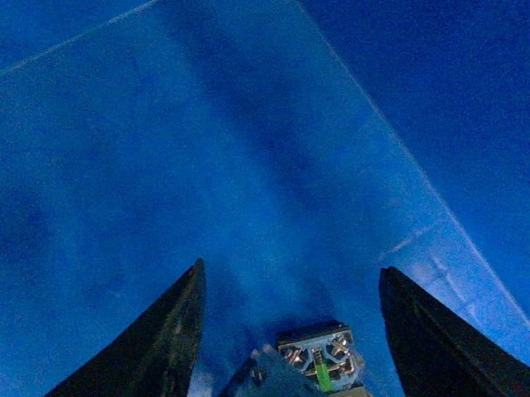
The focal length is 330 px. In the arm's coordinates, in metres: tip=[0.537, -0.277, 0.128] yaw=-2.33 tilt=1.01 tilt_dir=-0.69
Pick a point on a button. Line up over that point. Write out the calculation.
Button: pixel (320, 357)
Going straight down, the gripper lands at: (295, 314)
Error right in the picture ≈ 0.010 m
Error up in the picture ≈ -0.021 m
Picture right, in the arm's axes = (cos(yaw), sin(yaw)) = (cos(-2.33), sin(-2.33)) = (-0.688, -0.725)
Picture up, in the arm's axes = (-sin(yaw), cos(yaw)) = (0.725, -0.688)
Move = error right × picture right + error up × picture up = 0.010 × (-0.688, -0.725) + (-0.021) × (0.725, -0.688) = (-0.022, 0.007) m
Goal = tip + move = (0.537, -0.277) + (-0.022, 0.007) = (0.515, -0.270) m
Distance to move = √((-0.022)² + 0.007²) = 0.023 m
Lined up before moving (within 0.02 m)? 0.023 ≥ 0.02, so no
